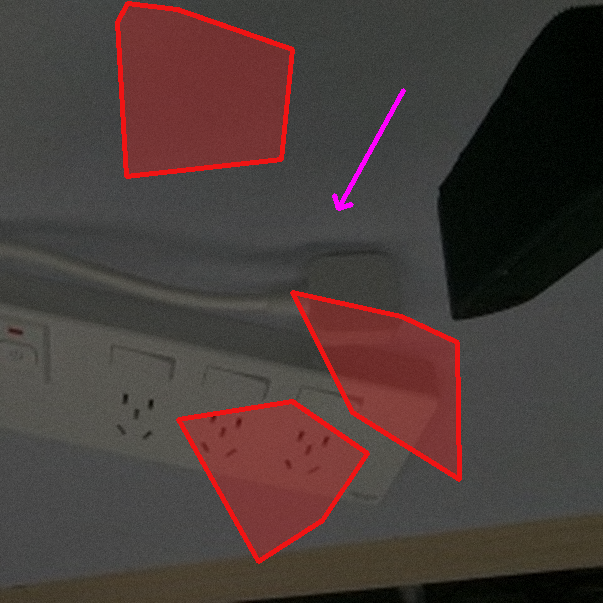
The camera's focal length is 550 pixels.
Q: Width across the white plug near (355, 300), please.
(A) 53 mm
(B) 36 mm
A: B
